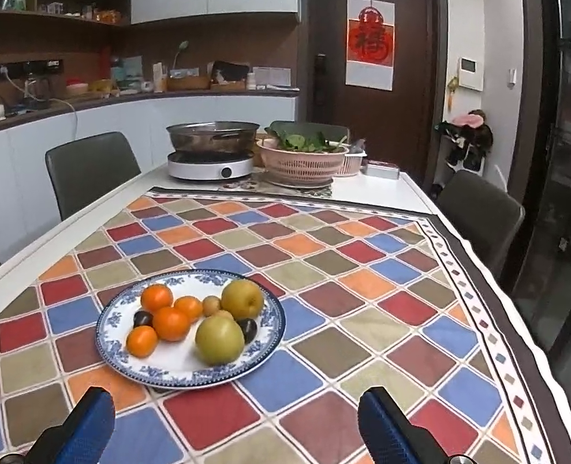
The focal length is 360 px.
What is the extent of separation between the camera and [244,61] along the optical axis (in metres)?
2.149

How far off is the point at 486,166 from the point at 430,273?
1.870 m

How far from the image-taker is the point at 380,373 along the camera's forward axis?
0.346 meters

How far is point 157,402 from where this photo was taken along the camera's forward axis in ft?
0.931

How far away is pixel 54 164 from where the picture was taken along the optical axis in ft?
2.823

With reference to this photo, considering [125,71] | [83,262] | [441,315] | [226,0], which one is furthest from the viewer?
[125,71]

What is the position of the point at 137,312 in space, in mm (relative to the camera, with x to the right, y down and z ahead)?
(-165, 88, 366)

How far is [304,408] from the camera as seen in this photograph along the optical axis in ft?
0.973

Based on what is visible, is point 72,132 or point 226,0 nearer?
point 72,132

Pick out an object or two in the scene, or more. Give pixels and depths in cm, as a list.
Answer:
- blue-and-white patterned plate (168, 375): 30.4 cm

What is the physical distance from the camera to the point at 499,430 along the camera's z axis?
27.4 cm

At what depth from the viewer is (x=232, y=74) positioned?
6.955 feet

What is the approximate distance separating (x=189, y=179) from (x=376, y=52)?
6.264ft

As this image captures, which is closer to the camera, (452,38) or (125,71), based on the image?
(452,38)

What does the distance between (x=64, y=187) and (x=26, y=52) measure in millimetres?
1149

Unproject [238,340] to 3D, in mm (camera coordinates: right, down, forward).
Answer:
(-44, 105, 331)

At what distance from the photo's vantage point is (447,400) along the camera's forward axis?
313 millimetres

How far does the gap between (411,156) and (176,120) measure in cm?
162.9
